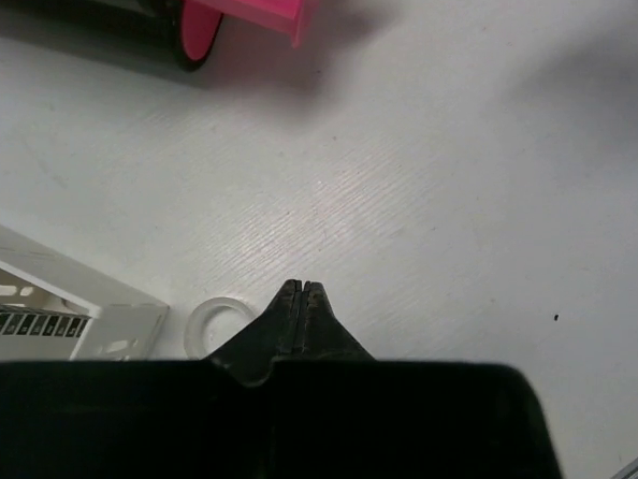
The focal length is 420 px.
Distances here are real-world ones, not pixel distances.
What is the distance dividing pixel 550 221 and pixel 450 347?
0.114 metres

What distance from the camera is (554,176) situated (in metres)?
0.300

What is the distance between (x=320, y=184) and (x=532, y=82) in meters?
0.175

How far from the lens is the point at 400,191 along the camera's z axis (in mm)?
301

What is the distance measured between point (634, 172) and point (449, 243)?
14.4 cm

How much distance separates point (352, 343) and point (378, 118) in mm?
249

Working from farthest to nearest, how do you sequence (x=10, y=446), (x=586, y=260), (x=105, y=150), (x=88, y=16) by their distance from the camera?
(x=105, y=150) → (x=586, y=260) → (x=88, y=16) → (x=10, y=446)

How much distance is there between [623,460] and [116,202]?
388mm

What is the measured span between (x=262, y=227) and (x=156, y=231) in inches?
3.02

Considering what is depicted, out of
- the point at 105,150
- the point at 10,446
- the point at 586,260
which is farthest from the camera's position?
the point at 105,150

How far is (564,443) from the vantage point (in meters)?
0.273

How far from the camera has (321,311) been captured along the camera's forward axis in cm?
11.0

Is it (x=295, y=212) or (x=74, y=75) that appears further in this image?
(x=74, y=75)

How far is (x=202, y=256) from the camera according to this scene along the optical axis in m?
0.299

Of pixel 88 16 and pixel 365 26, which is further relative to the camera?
pixel 365 26

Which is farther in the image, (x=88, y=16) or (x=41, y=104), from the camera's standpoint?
(x=41, y=104)

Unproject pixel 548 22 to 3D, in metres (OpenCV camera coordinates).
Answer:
(0.174, -0.165, 0.317)

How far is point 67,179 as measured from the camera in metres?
0.310

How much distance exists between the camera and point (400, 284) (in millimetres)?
292

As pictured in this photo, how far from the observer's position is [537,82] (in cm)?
31.1

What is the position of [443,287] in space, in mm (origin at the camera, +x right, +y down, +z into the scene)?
(86, 33, 290)

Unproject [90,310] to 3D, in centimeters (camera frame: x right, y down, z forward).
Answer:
(-11.2, 3.5, 20.6)

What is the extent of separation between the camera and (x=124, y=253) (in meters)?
0.300
